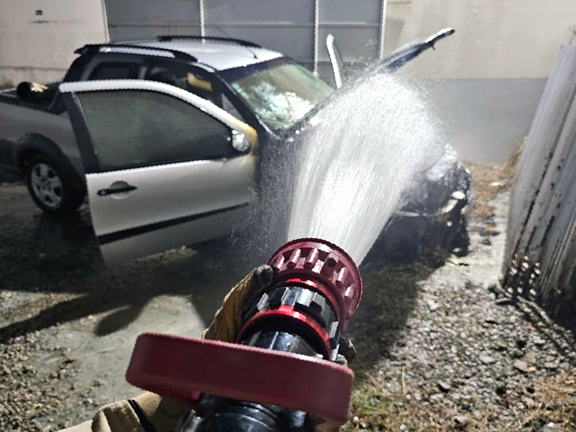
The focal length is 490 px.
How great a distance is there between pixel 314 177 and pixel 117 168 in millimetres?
1768

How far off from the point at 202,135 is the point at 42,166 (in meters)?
2.20

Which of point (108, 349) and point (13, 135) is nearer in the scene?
point (108, 349)

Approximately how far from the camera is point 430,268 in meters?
4.65

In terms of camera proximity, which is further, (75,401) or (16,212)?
(16,212)

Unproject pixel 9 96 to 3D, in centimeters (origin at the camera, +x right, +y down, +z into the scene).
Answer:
(-327, -140, 577)

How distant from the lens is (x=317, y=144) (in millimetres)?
4256

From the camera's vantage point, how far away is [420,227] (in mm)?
4470

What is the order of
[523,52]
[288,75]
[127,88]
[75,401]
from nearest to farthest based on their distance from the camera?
[75,401] < [127,88] < [288,75] < [523,52]

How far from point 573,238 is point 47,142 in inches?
201

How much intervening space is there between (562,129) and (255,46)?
3539 millimetres

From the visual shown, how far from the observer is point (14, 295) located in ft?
13.7

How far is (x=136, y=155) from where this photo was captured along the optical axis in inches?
165

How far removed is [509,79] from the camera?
1106 centimetres

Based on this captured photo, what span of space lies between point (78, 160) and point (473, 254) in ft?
13.8

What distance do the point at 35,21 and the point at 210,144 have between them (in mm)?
13391

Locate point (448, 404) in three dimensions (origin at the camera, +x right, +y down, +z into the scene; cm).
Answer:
(98, 115, 302)

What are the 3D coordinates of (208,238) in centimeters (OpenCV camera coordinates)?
(-72, 20, 449)

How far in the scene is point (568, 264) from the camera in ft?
12.4

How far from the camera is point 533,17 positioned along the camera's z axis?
1053 cm

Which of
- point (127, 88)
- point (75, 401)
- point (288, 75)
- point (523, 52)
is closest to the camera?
point (75, 401)

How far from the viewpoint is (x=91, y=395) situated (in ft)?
10.2
